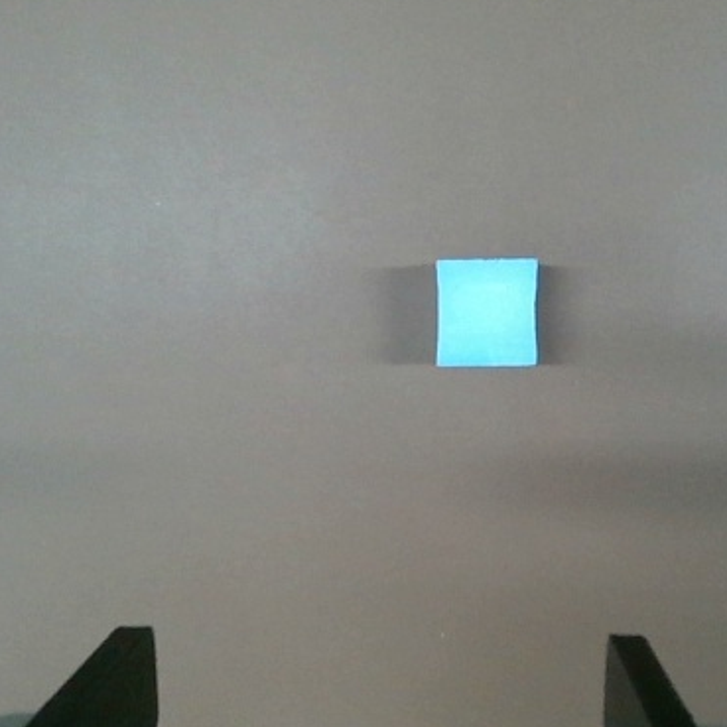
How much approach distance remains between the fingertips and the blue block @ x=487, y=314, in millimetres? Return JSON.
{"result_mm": 282}

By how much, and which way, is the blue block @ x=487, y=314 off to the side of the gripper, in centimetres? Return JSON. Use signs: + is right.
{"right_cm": 4.3}

